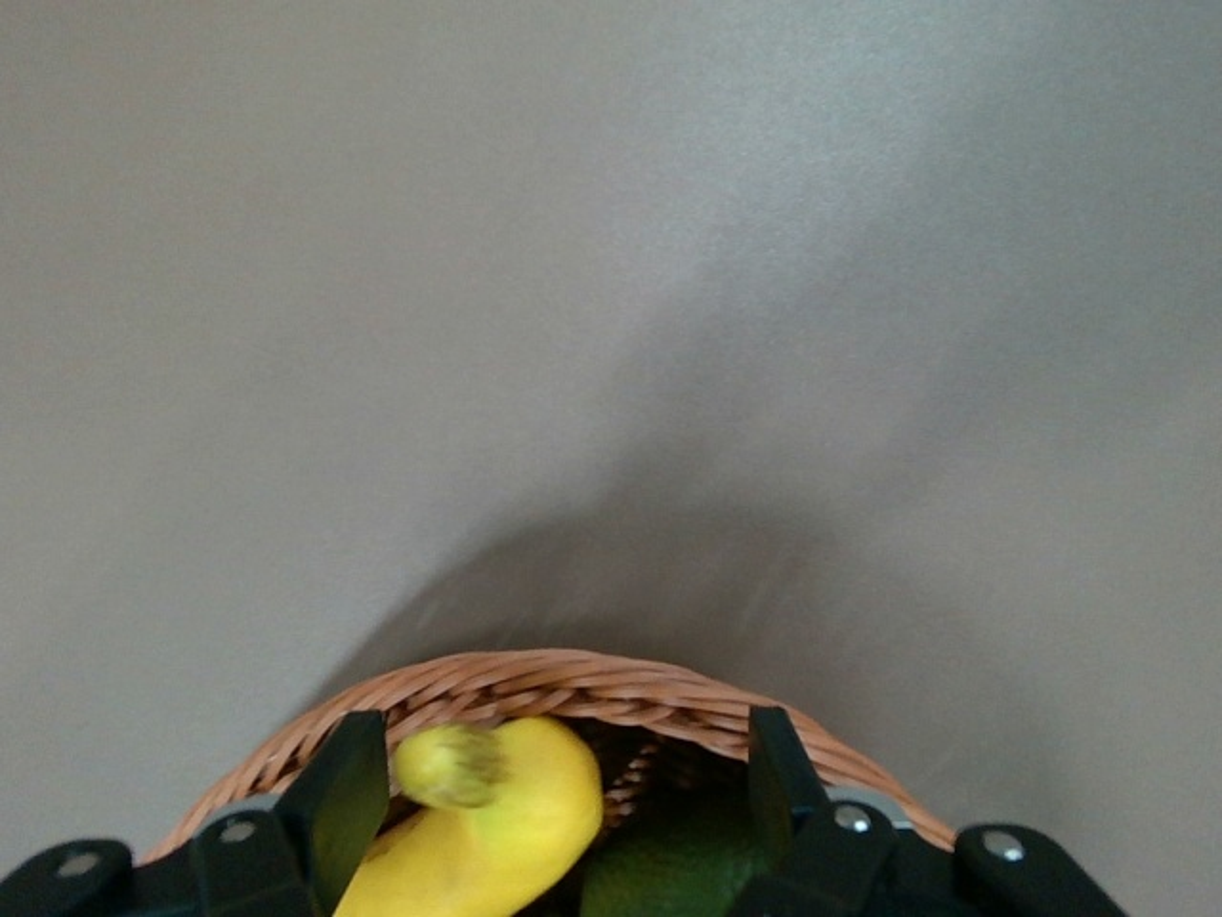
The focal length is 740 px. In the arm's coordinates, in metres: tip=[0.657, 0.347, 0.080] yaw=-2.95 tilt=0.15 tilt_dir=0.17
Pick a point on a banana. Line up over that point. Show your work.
Banana: pixel (510, 793)
Where the gripper would land: (582, 695)
Gap right in the picture ~ -0.015 m
Gap up in the picture ~ -0.020 m
Picture right, in the arm's axes = (cos(yaw), sin(yaw)) = (cos(-2.95), sin(-2.95)) = (-0.982, -0.190)
Picture up, in the arm's axes = (-sin(yaw), cos(yaw)) = (0.190, -0.982)
Move = gap right * picture right + gap up * picture up = -0.015 * (-0.982, -0.190) + (-0.020) * (0.190, -0.982) = (0.011, 0.022) m
New position = tip + move = (0.657, 0.347) + (0.011, 0.022) = (0.668, 0.369) m
Length of the move = sqrt(0.011**2 + 0.022**2) = 0.025 m
Lined up before moving (within 0.02 m)? 0.025 >= 0.02, so no
